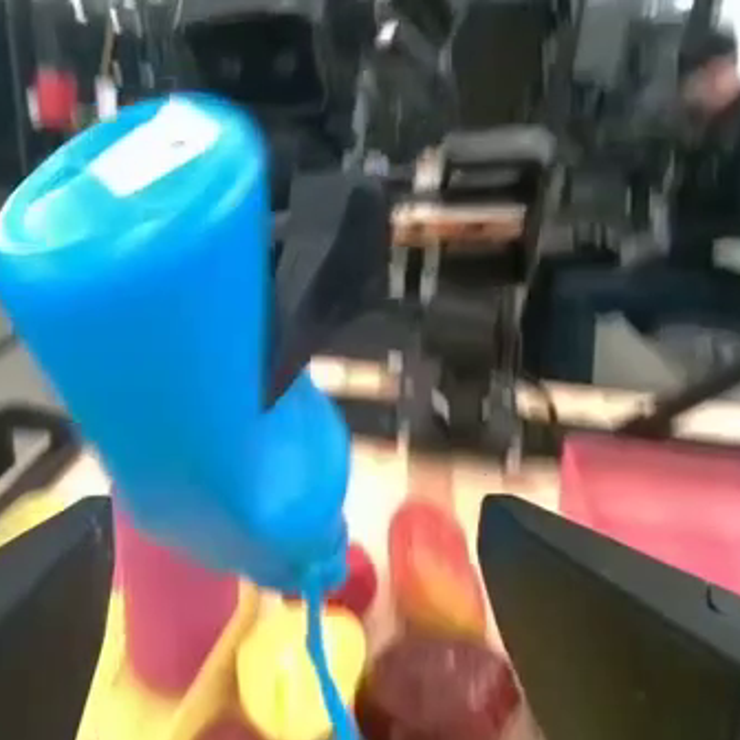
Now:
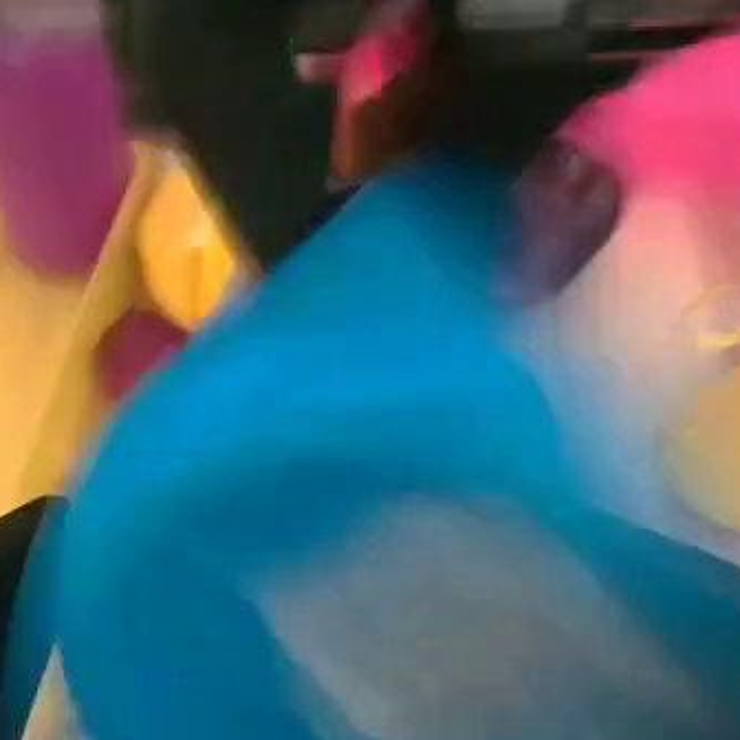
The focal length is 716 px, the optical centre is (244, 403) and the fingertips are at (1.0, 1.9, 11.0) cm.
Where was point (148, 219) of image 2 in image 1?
[245, 647]
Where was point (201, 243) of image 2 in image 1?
[287, 667]
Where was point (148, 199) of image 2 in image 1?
[247, 630]
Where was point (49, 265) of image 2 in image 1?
[157, 681]
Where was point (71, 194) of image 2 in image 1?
[190, 623]
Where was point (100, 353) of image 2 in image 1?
out of view
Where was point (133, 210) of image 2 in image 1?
[233, 639]
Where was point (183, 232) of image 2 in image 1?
[273, 657]
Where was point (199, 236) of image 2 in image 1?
[286, 661]
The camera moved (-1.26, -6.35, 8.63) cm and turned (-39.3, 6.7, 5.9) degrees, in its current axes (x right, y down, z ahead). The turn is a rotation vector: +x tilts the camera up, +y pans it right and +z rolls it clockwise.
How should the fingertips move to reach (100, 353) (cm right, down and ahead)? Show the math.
Match in image 1: out of view, so can't triangulate
Estimated depth ≈ 31.7 cm
Right of the camera = (x − centre x) × depth ÷ focal length = (100 − 244) × 31.7 ÷ 716 = -6.4 cm
Down from the camera = (y − centre y) × depth ÷ focal length = (353 − 403) × 31.7 ÷ 716 = -2.2 cm
Offset = (right, down, depth) − fingertips = (-6.4, -2.2, 31.7) − (1.0, 1.9, 11.0) = (-7.4, -4.1, 20.7) cm
If I closed now, would that point be between the fingertips? no
